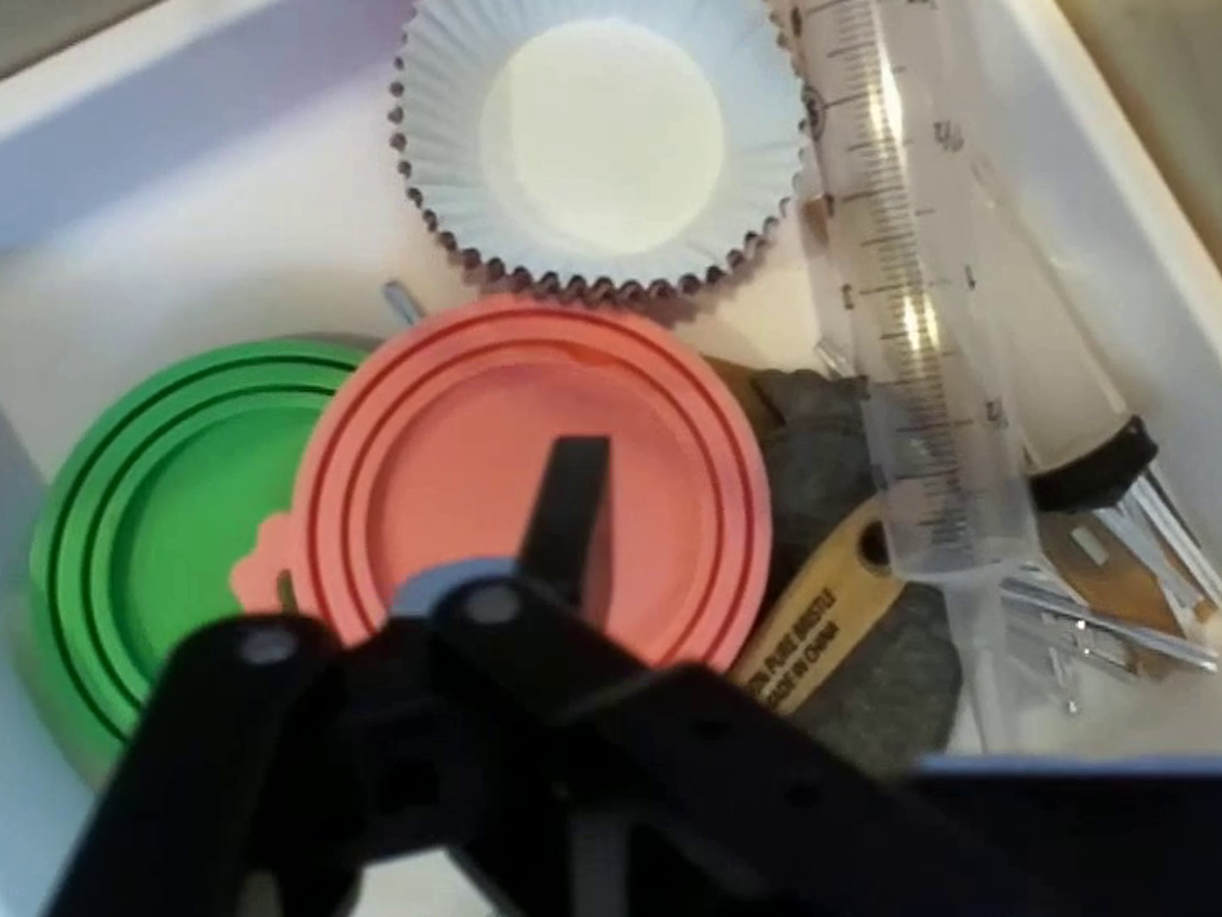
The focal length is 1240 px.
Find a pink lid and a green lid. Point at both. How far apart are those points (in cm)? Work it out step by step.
Pink lid: pixel (520, 370), depth: about 24.5 cm
Green lid: pixel (183, 463), depth: about 24.5 cm
Difference across the image: about 6.9 cm
Depth difference = 24.5 - 24.5 = 0.0 cm
Distance = sqrt(difference across the image^2 + depth difference^2) = sqrt(6.9^2 + 0.0^2) = 6.9 cm
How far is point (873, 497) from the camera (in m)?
0.255
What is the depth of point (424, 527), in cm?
24.1
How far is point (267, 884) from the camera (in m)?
0.083
